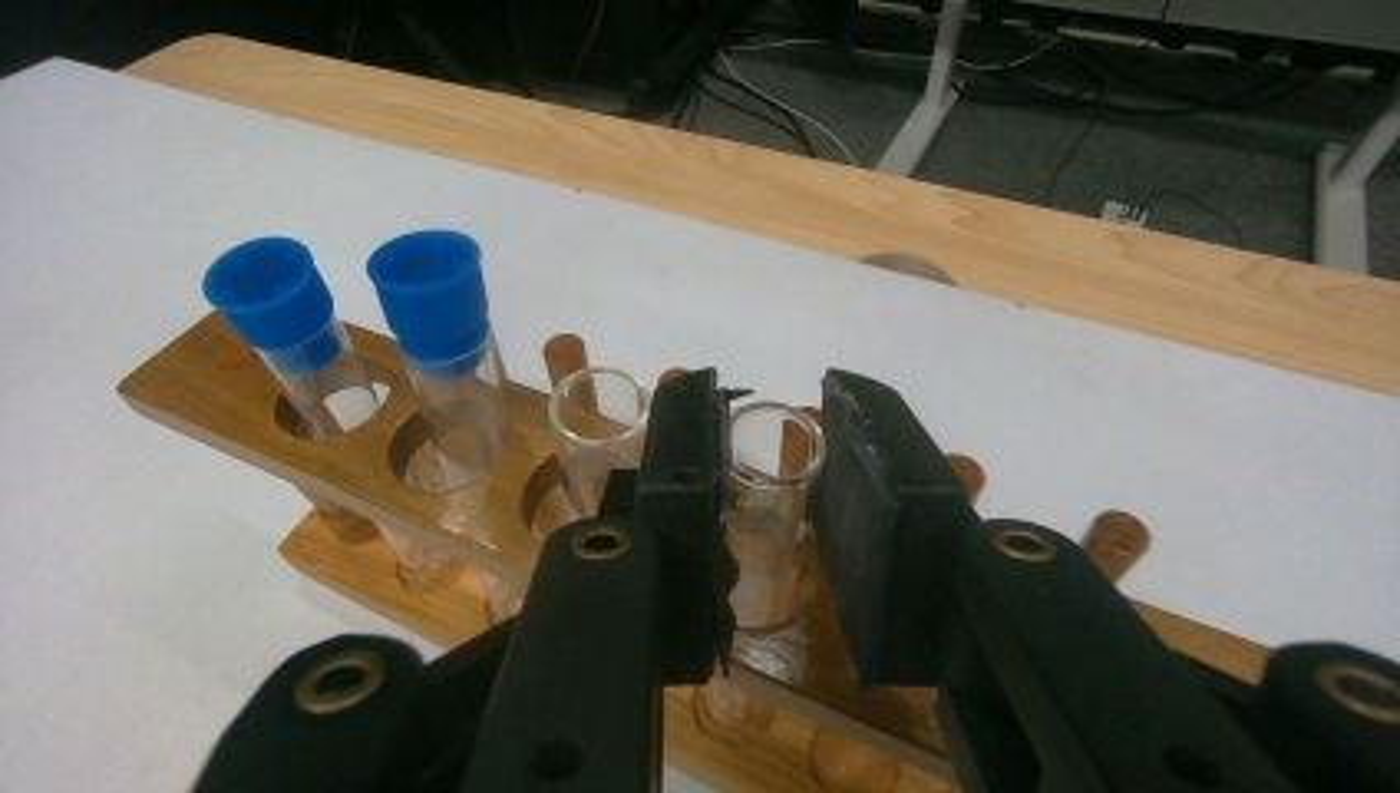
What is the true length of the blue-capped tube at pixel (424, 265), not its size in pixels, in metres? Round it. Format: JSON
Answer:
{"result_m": 0.04}
